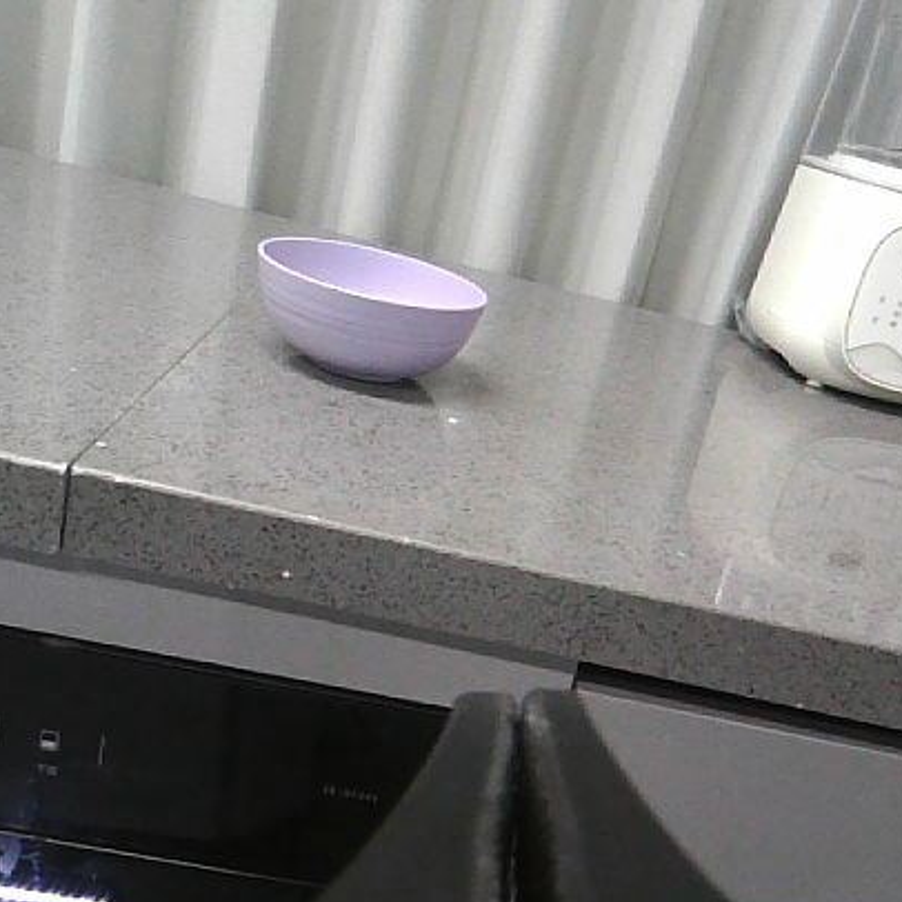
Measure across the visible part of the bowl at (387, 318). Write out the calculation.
Physical size ≈ 12.0 cm
Endpoints: (260, 286), (467, 338)
Size in pixels = √((467 - 260)² + (338 - 286)²) = 213 px
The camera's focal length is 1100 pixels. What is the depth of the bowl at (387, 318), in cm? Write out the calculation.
Depth = focal length × physical size / size in pixels = 1100 × 12.0 / 213 = 62.0 cm
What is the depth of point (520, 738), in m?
0.103
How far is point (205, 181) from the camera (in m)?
1.052
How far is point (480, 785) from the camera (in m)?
0.094
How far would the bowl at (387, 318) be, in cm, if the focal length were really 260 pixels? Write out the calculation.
Depth = focal length × physical size / size in pixels = 260 × 12.0 / 213 = 14.6 cm
